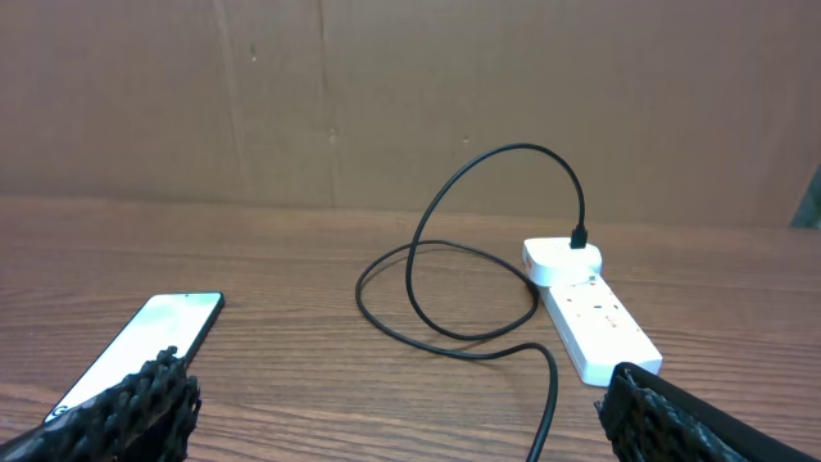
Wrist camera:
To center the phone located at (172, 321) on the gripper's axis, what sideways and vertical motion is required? left 8.6 in, then down 6.5 in
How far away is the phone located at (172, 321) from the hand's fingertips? approx. 14.4 in
